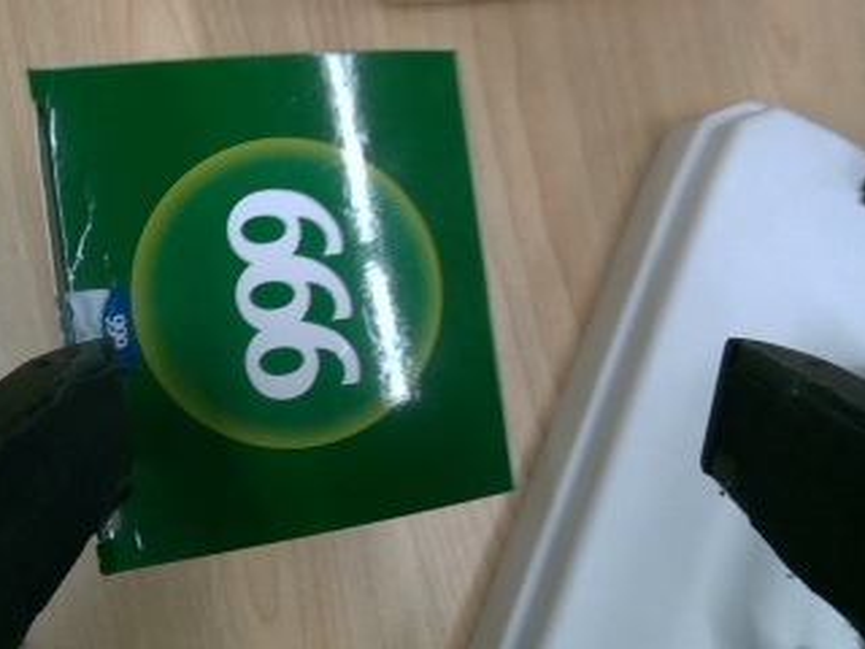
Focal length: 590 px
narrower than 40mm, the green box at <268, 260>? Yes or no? no
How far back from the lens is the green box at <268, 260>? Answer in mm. 102
